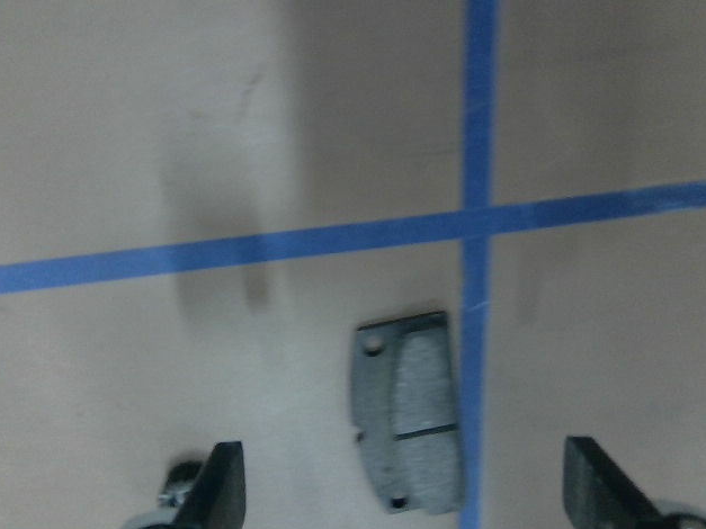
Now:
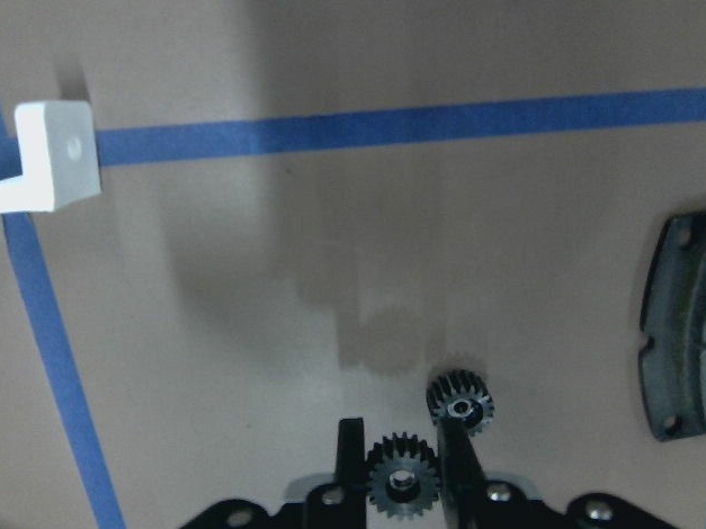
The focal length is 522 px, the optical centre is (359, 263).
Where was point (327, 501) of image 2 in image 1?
on the gripper
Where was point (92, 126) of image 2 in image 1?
out of view
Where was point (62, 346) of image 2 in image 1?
out of view
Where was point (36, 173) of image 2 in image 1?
out of view
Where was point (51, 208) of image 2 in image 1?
out of view
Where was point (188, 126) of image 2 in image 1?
out of view
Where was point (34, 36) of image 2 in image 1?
out of view
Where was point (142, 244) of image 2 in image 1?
out of view
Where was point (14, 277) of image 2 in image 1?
out of view
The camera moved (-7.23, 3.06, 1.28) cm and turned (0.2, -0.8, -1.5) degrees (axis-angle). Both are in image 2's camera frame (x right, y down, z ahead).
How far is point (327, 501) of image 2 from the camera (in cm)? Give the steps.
Same point in image 1: it moves with the camera, so can't triangulate
Depth by eye ≈ 11.1 cm
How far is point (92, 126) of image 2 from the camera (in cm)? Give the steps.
Same point in image 1: out of view, so can't triangulate
Depth by eye ≈ 14.5 cm
